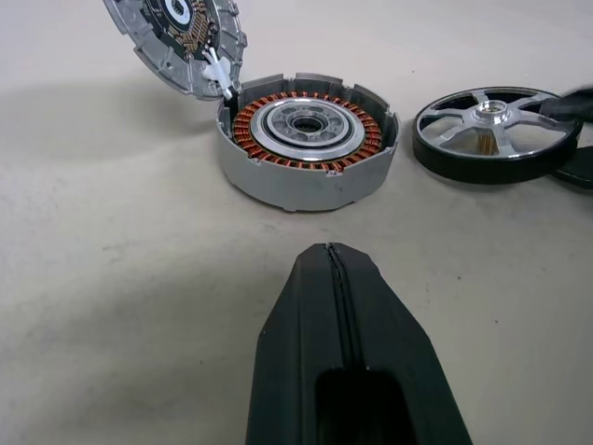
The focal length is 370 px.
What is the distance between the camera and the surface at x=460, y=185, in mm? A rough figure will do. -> Close to 196 millimeters.
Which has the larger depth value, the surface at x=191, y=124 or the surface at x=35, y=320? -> Probably the surface at x=191, y=124.
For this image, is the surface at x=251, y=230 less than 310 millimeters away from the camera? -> Yes.
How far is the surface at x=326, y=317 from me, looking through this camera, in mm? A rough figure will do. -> Depth: 67 millimeters.
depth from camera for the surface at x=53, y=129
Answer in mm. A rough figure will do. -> The surface at x=53, y=129 sits about 205 millimeters away.
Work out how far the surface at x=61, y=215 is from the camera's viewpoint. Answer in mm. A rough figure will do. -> I'd estimate 160 millimeters.
